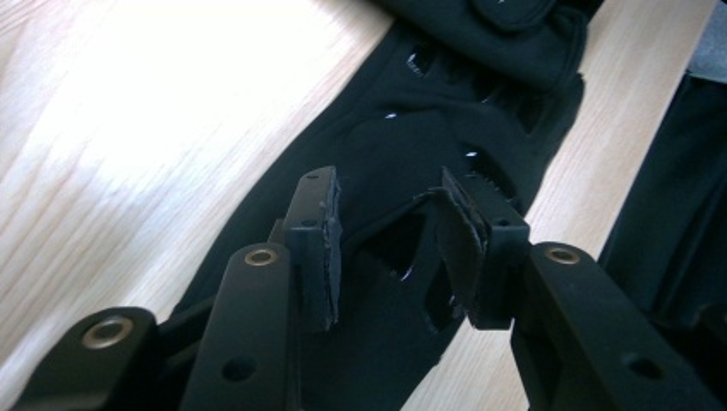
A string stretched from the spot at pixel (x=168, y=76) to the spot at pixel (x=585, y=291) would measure 6 inches.
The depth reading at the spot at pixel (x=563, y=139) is 7 inches.
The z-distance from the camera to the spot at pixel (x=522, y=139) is 7 inches.
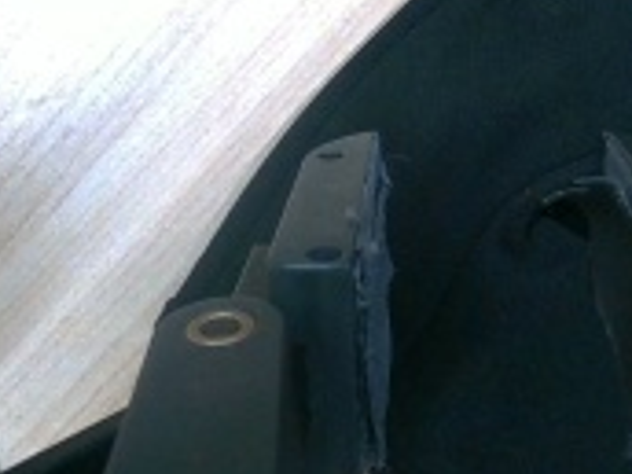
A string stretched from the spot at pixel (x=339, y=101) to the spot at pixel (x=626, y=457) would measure 3 inches.
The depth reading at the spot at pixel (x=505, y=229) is 6 inches.
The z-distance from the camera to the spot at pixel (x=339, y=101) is 6 inches.
